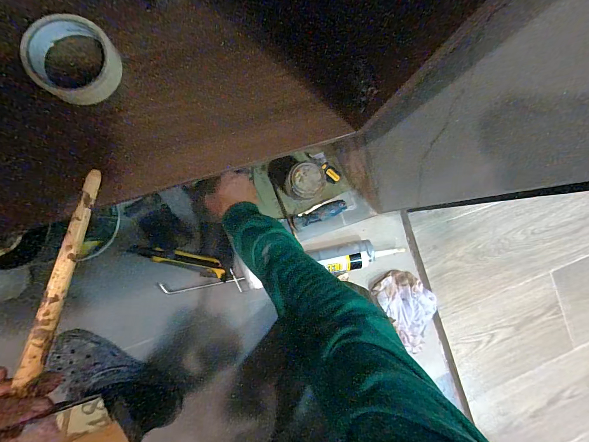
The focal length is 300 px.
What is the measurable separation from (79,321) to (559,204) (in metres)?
1.100

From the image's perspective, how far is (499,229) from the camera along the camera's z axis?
693 millimetres

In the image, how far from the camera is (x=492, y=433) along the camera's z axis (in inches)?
26.19

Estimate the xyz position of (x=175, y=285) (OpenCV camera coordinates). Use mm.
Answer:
(-243, 132, 608)

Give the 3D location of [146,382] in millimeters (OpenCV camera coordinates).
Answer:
(-284, 310, 573)

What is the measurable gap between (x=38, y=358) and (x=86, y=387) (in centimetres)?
49.2

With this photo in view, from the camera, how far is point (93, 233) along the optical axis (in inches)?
22.80

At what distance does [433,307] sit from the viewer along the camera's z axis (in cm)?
66.4

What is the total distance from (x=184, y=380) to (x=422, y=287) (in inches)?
21.41

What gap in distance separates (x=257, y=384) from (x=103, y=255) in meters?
0.384

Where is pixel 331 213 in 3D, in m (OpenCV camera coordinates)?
(0.080, -0.017, 0.634)

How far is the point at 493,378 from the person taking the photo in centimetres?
68.7

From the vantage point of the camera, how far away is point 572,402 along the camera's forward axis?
742 mm

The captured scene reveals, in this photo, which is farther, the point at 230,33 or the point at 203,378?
the point at 203,378

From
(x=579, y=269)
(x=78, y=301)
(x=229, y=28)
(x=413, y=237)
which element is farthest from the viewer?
(x=579, y=269)

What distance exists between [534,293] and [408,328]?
0.353 m

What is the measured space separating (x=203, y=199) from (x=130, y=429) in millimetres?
444

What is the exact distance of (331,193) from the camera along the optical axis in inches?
26.30

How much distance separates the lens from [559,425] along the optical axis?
731 mm

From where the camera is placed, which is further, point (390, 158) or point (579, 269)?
point (579, 269)

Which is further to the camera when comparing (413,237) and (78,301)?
(413,237)

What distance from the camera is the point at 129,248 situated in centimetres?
60.0

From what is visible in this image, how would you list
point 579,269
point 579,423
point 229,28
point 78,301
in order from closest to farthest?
1. point 229,28
2. point 78,301
3. point 579,423
4. point 579,269
